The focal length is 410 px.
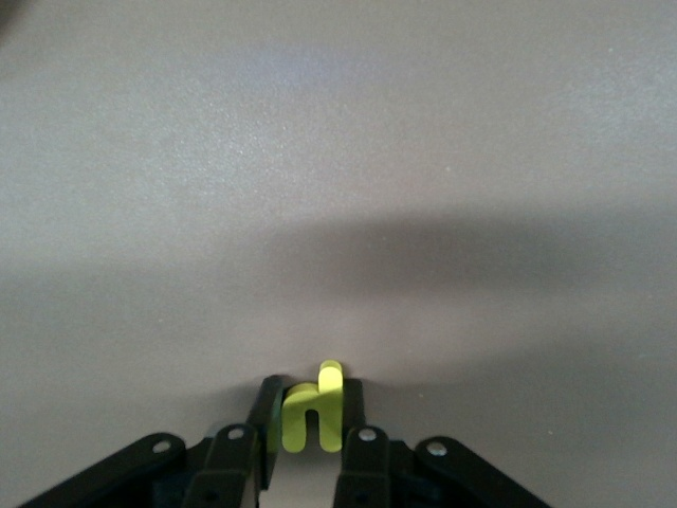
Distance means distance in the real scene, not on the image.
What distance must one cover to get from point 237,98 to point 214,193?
0.035 m

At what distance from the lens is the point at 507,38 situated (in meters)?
0.139

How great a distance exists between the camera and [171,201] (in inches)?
6.01

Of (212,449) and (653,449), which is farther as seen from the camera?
(653,449)

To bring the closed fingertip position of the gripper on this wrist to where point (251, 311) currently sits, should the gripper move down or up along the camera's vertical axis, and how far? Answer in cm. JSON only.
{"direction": "up", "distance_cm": 3.8}

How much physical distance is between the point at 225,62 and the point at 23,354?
141 millimetres

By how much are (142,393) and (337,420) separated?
81 mm

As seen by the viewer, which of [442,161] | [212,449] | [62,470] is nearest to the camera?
[212,449]

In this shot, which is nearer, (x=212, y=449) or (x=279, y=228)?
(x=212, y=449)

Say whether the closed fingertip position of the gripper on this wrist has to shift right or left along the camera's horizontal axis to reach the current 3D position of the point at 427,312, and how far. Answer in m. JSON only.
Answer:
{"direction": "right", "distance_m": 0.043}

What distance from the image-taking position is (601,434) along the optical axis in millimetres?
154

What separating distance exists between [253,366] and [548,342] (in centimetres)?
11.2

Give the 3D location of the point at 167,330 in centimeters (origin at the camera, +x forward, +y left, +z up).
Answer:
(15.9, 6.8, -2.9)

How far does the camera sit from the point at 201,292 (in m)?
0.156

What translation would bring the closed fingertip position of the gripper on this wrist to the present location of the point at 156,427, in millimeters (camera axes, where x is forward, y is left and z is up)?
(1, 64, -10)

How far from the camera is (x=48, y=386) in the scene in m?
0.165

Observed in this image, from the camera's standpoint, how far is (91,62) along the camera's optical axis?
14.8 centimetres

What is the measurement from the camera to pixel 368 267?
152 mm

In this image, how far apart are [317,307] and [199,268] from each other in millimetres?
47

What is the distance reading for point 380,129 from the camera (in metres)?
0.145

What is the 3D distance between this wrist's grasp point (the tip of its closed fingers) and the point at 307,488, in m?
0.034

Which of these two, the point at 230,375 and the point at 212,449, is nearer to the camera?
the point at 212,449

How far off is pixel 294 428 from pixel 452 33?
149mm

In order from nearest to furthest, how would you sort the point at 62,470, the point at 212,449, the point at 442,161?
the point at 212,449 < the point at 442,161 < the point at 62,470

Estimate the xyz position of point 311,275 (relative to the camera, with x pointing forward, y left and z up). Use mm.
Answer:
(153, 11, -7)

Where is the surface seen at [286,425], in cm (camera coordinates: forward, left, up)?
(14.7, 2.0, -6.1)

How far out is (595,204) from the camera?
0.144m
